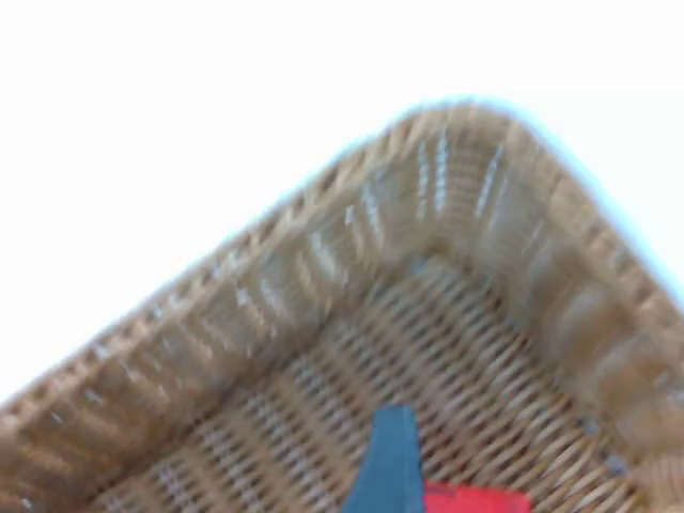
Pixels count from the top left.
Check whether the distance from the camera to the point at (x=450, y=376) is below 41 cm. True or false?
true
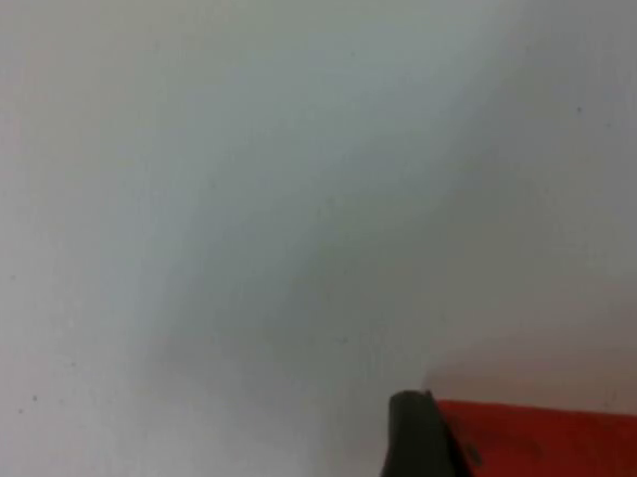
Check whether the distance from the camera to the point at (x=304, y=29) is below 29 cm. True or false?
true
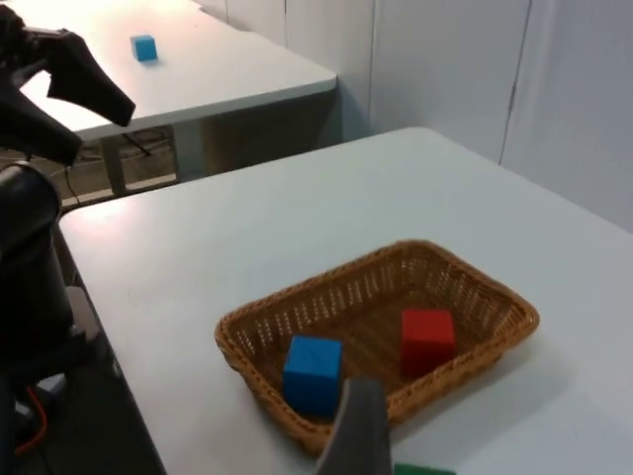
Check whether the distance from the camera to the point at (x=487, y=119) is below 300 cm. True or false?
true
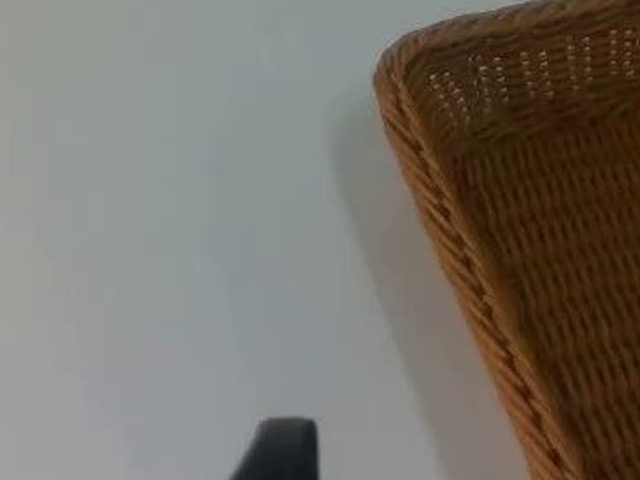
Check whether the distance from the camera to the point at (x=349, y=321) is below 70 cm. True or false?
true
